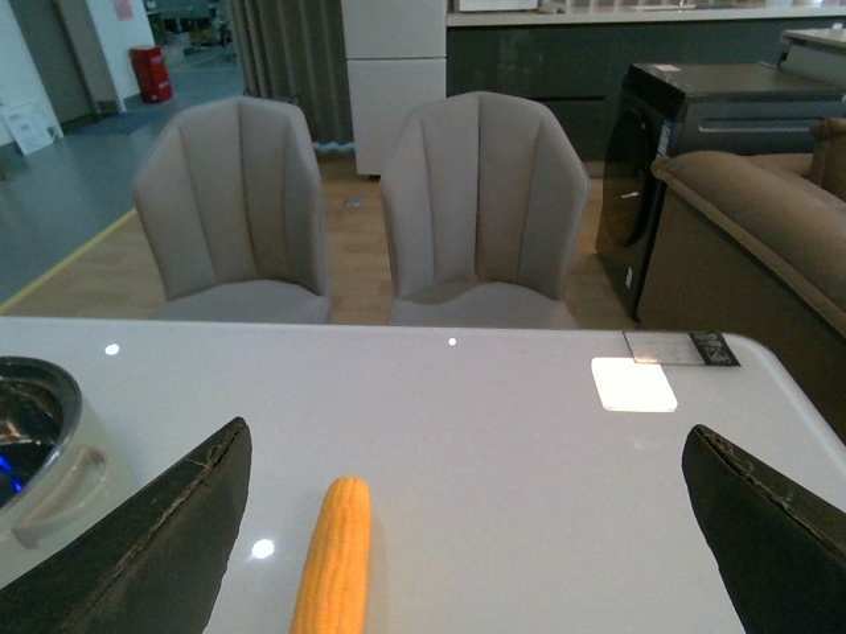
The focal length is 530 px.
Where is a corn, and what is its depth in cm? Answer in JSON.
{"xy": [331, 606], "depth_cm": 35.5}
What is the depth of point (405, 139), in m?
1.14
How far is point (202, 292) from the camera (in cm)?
135.6
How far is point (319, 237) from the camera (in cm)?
125.7
